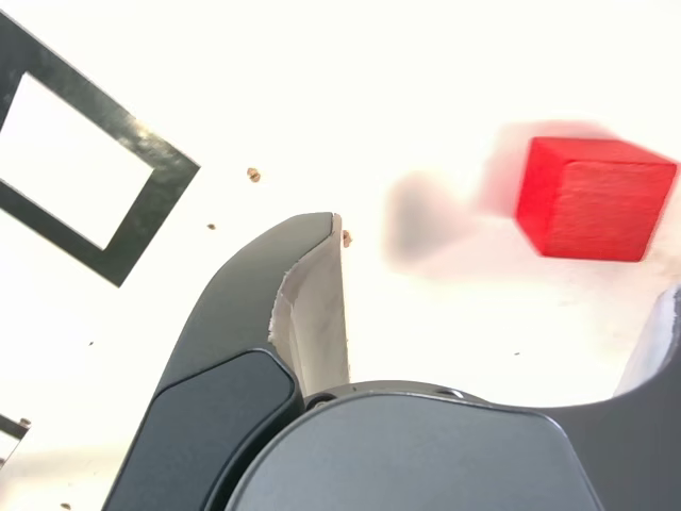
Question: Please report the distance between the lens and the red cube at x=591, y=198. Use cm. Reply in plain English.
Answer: The camera is separated from the red cube at x=591, y=198 by 15.4 cm.

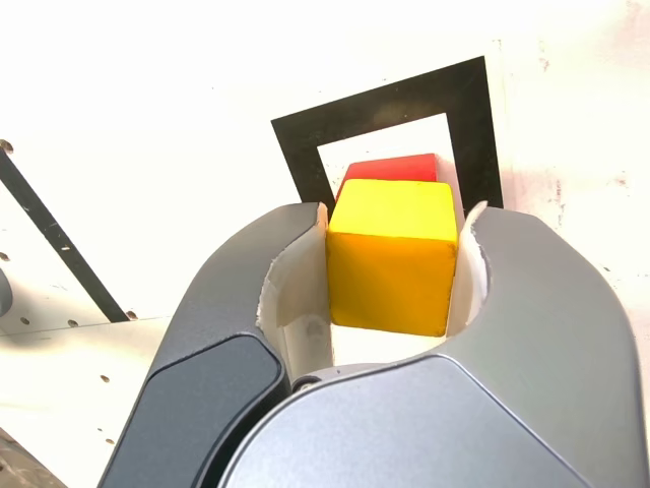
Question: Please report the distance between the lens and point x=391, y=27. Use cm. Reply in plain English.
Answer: The camera is separated from point x=391, y=27 by 16.0 cm.

